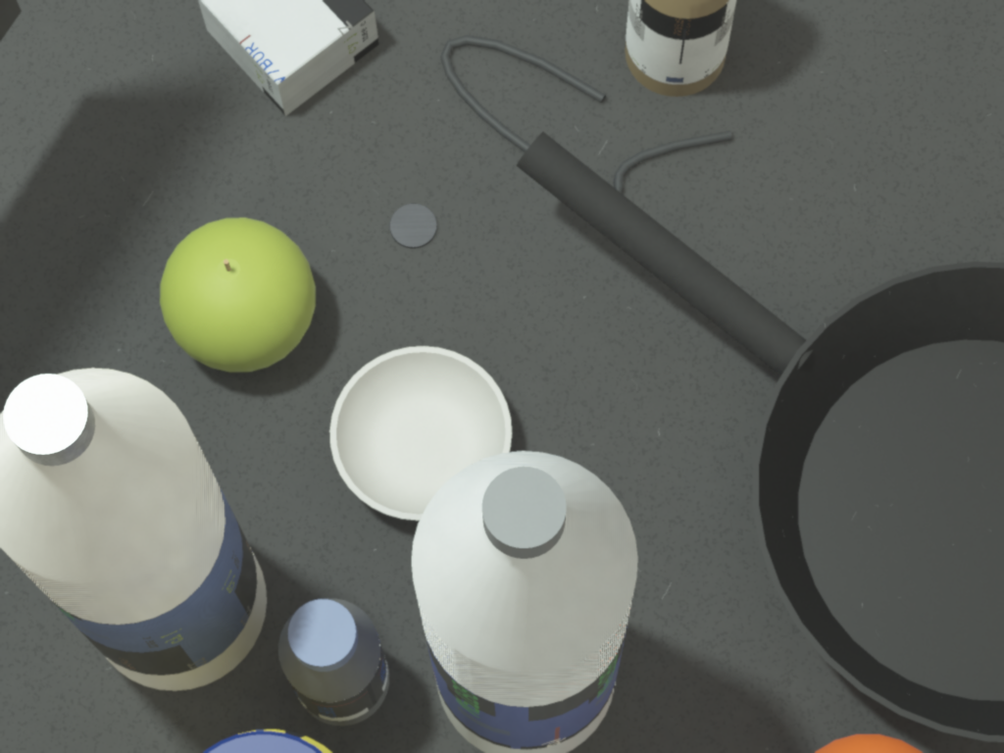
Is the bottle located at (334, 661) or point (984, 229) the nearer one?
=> the bottle located at (334, 661)
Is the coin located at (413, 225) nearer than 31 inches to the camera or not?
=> no
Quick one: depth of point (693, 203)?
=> 45.0 inches
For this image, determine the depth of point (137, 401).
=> 33.2 inches
